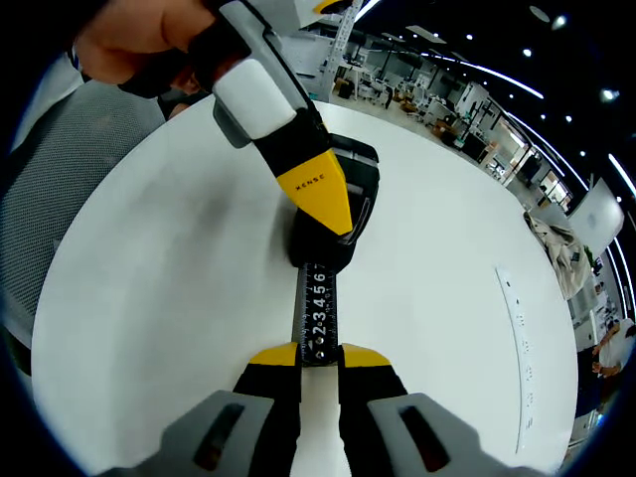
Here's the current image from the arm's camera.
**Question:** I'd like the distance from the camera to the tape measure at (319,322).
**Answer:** Approximately 11.9 centimetres

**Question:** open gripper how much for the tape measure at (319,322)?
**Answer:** Approximately 2.1 centimetres

